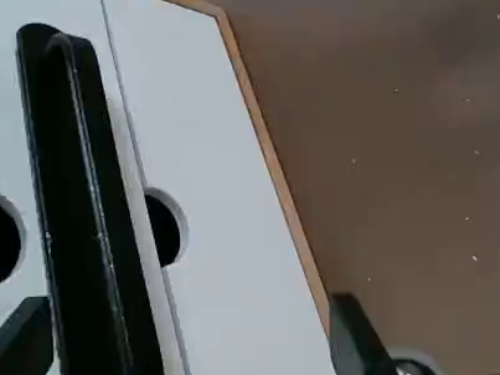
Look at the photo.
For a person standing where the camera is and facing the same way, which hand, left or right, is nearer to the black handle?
Left
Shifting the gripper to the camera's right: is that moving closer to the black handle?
No
